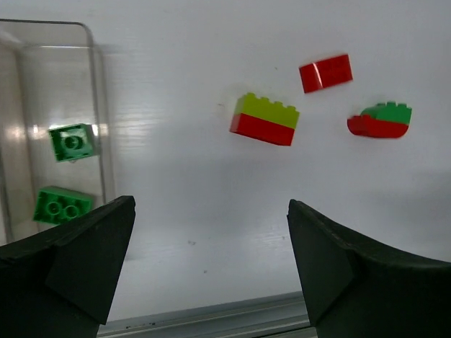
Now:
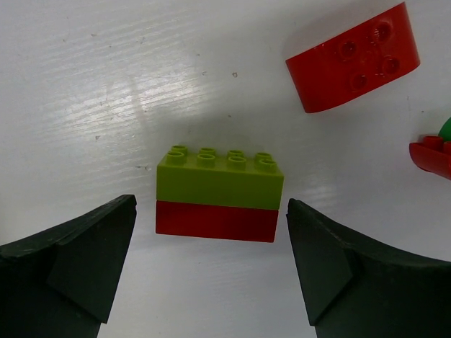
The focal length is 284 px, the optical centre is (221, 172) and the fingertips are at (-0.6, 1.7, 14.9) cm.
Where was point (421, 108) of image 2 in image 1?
[351, 103]
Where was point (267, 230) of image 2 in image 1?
[288, 139]
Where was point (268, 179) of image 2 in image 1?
[292, 112]
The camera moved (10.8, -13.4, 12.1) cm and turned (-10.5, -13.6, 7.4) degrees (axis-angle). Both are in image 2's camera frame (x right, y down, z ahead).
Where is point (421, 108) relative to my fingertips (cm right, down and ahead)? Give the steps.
Same point in image 1: (351, 103)
Lens distortion: small
Corrected for the turn = (351, 103) rotated by (10.5, 13.6, -7.4) degrees = (443, 2)
Parallax in y = 2 - 108 = -106 px
Pixels from centre = 2 - 172 = -170 px
Depth = (focal length * move down - pixels from centre * move ahead) / parallax = (284 * (-13.4) - (-170) * 12.1) / (-106) = (-3805.6 - (-2057)) / (-106) = -1748.6 / (-106) = 16.5 cm
Right of the camera ~ 11.8 cm
Down from the camera ~ -3.8 cm
Offset = (right, down, depth) - fingertips = (11.8, -3.8, 16.5) - (-0.6, 1.7, 14.9) = (12.4, -5.5, 1.6) cm
Would closing now pinch that exact spot? no
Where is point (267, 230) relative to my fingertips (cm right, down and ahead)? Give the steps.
Same point in image 1: (288, 139)
Lens distortion: small
Corrected for the turn = (288, 139) rotated by (10.5, 13.6, -7.4) degrees = (361, 64)
Parallax in y = 64 - 230 = -166 px
Pixels from centre = 64 - 172 = -108 px
Depth = (focal length * move down - pixels from centre * move ahead) / parallax = (284 * (-13.4) - (-108) * 12.1) / (-166) = (-3805.6 - (-1306.8)) / (-166) = -2498.8 / (-166) = 15.1 cm
Right of the camera = (x - centre x) * depth / focal length = (267 - 221) * 15.1 / 284 = 2.4 cm
Down from the camera = (y - centre y) * depth / focal length = (230 - 172) * 15.1 / 284 = 3.1 cm
Offset = (right, down, depth) - fingertips = (2.4, 3.1, 15.1) - (-0.6, 1.7, 14.9) = (3.0, 1.4, 0.2) cm
Would closing now pinch that exact spot? maybe
